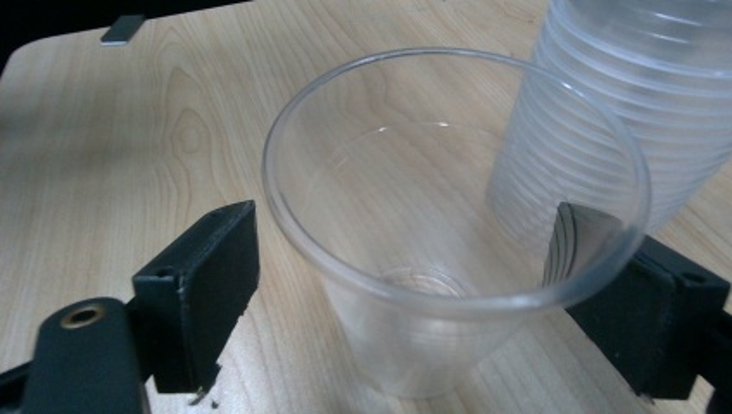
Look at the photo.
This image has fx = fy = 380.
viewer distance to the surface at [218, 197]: 187 mm
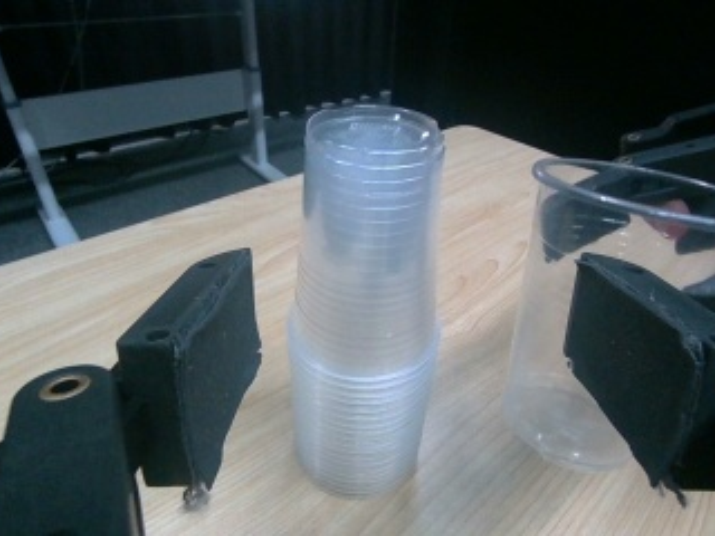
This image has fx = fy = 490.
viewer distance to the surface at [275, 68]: 2277 mm
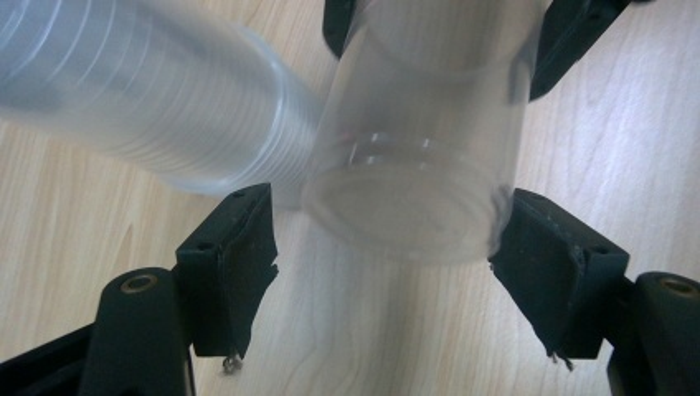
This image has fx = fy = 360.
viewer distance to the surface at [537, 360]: 181 mm
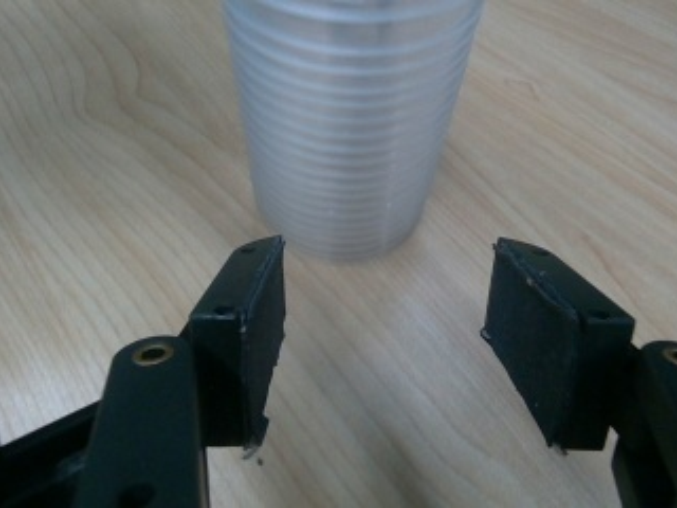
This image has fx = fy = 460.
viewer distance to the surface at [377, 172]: 136 mm
